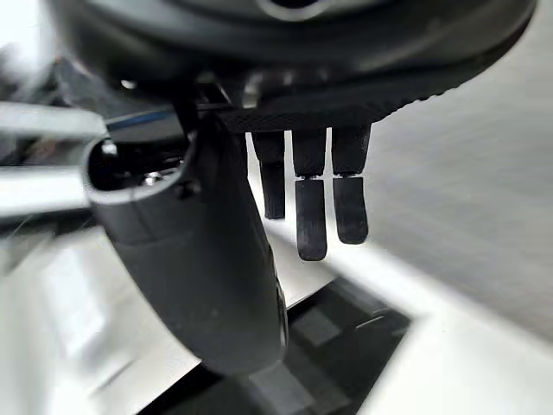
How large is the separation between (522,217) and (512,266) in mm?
91

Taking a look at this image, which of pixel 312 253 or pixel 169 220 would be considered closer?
pixel 169 220

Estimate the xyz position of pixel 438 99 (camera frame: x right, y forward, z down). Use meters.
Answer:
(0.323, 0.538, -0.227)

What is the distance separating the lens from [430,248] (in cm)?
56.7

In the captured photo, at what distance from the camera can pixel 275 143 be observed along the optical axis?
0.152 metres

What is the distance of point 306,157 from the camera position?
154mm

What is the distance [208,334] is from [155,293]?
2.1cm

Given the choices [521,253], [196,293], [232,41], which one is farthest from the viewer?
[521,253]

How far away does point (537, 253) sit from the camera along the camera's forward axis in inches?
17.53

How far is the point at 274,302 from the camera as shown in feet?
0.291

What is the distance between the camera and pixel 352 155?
5.12 inches

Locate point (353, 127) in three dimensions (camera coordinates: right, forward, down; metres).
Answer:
(0.032, 0.117, -0.037)

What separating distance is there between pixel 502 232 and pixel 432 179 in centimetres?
15.7

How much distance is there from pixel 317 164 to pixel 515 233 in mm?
505

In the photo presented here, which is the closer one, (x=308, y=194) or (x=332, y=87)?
(x=332, y=87)

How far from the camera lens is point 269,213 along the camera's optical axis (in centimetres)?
18.7

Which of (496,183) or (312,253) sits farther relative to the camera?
(496,183)

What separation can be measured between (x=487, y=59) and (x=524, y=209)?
55.5 centimetres

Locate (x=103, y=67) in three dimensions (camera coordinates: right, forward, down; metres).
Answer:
(-0.031, 0.045, -0.025)

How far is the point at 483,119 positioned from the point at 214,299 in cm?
60.9

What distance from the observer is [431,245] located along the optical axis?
56.7 centimetres

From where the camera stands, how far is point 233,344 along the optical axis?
0.081 metres

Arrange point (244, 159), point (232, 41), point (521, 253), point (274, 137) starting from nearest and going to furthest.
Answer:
point (232, 41), point (244, 159), point (274, 137), point (521, 253)
